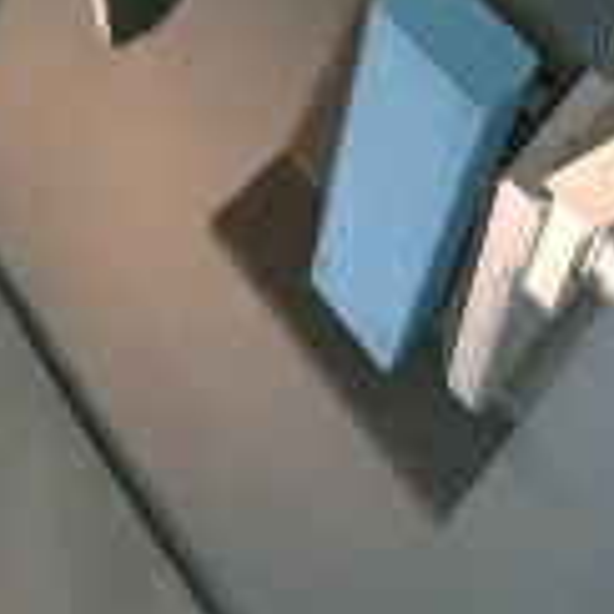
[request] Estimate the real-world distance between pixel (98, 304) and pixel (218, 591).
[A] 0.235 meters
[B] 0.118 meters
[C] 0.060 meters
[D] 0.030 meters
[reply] [B]
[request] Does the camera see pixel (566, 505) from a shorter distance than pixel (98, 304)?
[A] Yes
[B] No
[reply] [A]
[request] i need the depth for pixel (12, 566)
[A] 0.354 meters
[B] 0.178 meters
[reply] [A]
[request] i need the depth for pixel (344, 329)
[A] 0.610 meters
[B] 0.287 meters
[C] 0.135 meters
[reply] [B]
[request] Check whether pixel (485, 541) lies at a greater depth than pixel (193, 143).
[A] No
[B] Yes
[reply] [A]
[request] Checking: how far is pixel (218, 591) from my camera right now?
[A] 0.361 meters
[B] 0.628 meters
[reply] [A]
